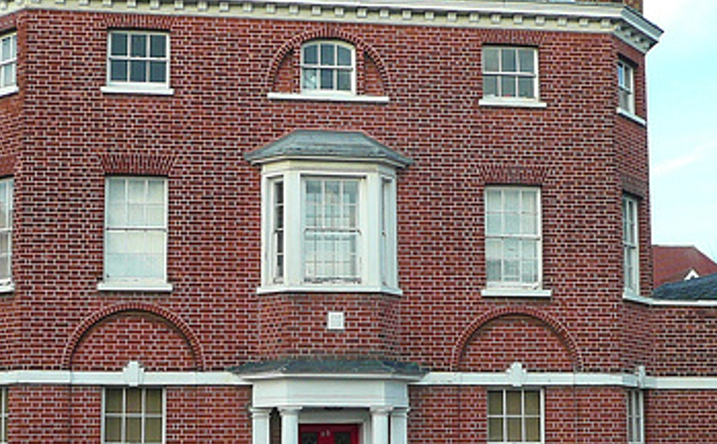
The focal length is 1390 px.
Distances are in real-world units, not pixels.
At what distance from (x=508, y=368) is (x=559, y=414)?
1140 mm

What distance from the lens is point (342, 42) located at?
23.2 meters

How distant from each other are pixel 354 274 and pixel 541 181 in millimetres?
3708

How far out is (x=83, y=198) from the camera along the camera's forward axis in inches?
867

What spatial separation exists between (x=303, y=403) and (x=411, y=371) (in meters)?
1.89

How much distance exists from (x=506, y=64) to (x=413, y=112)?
6.25 ft

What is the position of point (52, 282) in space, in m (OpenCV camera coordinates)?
(-4.80, 0.95, 21.74)

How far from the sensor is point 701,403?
2426 cm

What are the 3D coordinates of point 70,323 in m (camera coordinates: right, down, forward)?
(-4.50, 1.59, 21.71)

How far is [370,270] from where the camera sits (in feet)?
72.1

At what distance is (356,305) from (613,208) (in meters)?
4.97

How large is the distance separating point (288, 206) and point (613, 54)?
6.43m

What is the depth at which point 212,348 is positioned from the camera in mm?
22087

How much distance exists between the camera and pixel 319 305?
21733 millimetres

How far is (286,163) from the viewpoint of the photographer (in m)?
22.0

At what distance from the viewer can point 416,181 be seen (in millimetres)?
22980

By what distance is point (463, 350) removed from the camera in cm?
2282

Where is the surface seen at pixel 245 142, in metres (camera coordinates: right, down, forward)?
(-1.84, -1.29, 22.68)
